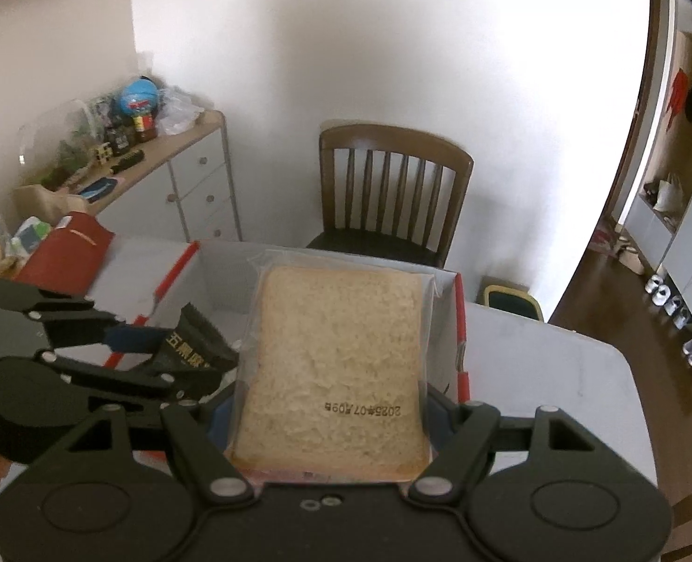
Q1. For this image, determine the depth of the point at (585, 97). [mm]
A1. 705 mm

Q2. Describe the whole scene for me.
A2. A black gripper is holding a slice of bread in clear packaging above an open box with red edges on a white table. A dark wooden chair stands behind the table against a plain white wall. On the left is a cabinet with white drawers and clutter on top, and on the right a doorway shows a dark floor with some shoes.

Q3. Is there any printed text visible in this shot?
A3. Yes, there is printed text on the packaging.

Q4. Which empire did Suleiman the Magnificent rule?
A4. The Ottoman Empire

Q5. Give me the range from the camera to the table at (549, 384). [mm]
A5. 343 mm

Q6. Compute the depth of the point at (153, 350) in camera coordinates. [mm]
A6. 186 mm

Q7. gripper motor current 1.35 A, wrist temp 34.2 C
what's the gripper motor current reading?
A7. 1.35 A

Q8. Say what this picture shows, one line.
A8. A black gripper holding a wrapped slice of bread over an open box on a table in a home.

